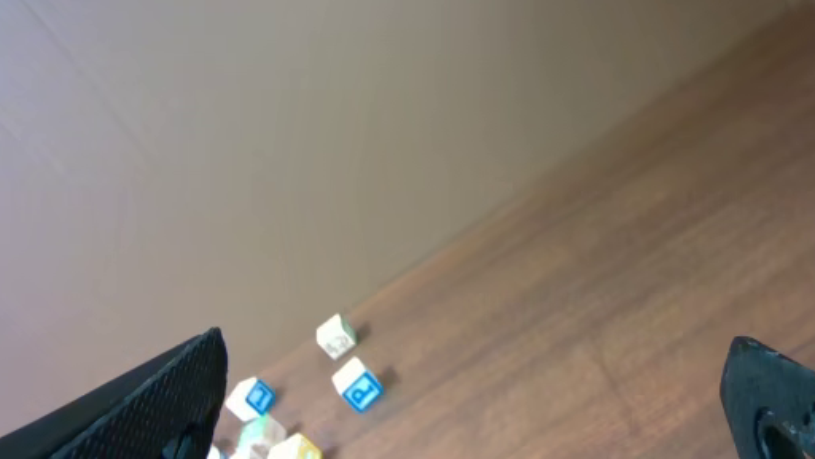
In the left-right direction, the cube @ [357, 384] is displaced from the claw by 4.2 inches left.
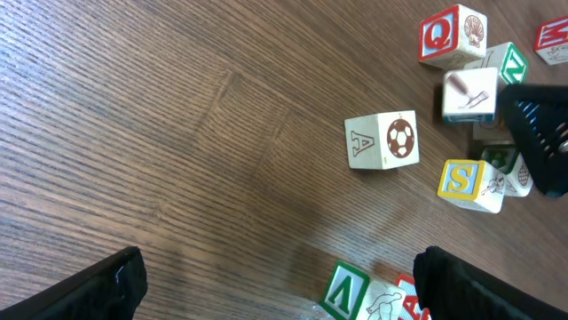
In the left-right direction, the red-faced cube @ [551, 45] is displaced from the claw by 9.8 inches right.
